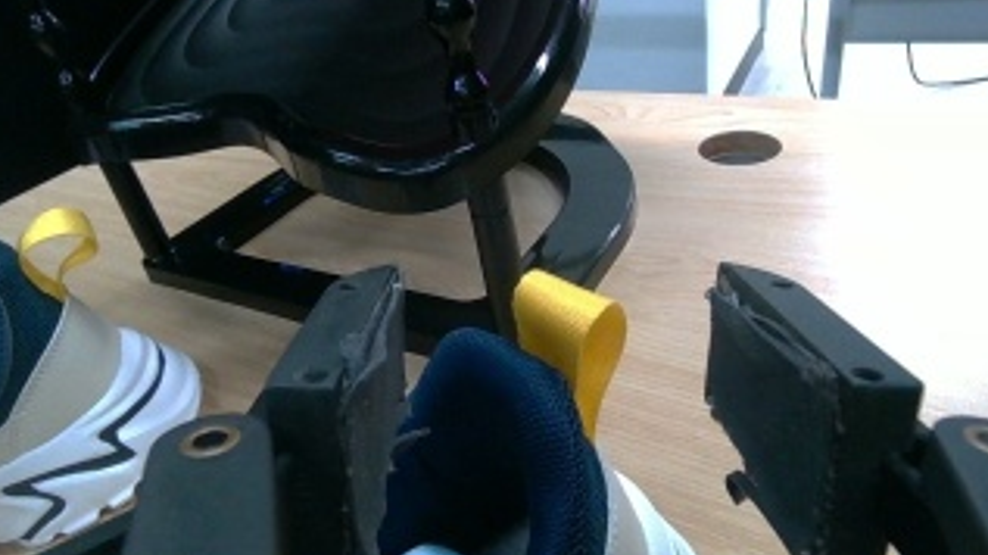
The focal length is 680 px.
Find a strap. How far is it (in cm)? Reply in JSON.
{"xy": [568, 319], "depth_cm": 13.6}
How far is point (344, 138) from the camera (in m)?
0.253
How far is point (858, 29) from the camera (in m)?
1.504
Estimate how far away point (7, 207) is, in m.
0.555
